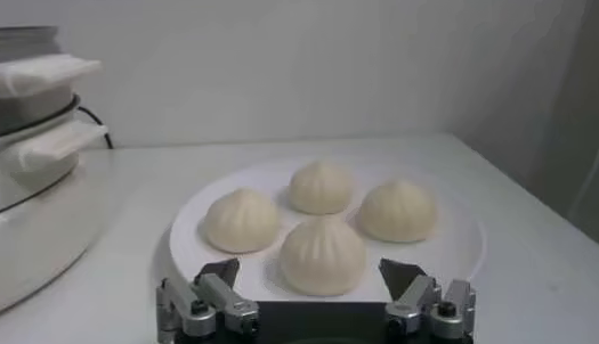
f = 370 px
Operator: the spot at x=32, y=335 or the spot at x=543, y=271 nearer to camera
Robot: The spot at x=32, y=335
Operator: the spot at x=236, y=228 or the spot at x=417, y=27 nearer to camera
Robot: The spot at x=236, y=228
Operator: the spot at x=383, y=6 or the spot at x=17, y=49 nearer to camera
Robot: The spot at x=17, y=49
Operator: i need the depth for the spot at x=33, y=203
Round it.
Robot: About 12 inches
Operator: Estimate the real-world distance between the spot at x=543, y=271 and the spot at x=236, y=228. Round it.
Robot: About 12 inches
